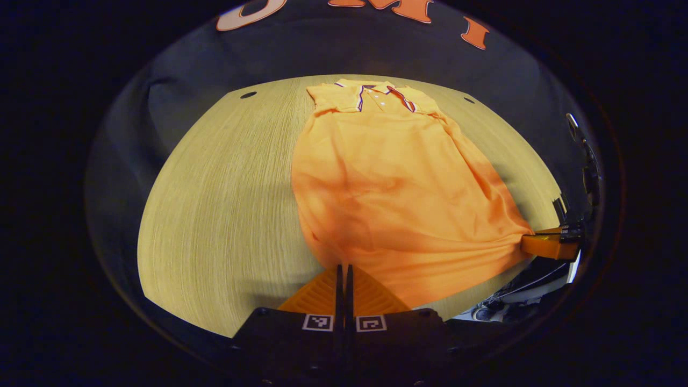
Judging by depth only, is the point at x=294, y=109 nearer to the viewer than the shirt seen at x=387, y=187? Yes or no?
no

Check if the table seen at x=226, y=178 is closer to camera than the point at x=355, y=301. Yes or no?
no

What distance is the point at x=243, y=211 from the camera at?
about 18.0 cm

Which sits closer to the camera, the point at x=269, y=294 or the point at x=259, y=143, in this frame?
the point at x=269, y=294

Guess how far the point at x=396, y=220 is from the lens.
about 17.0 cm

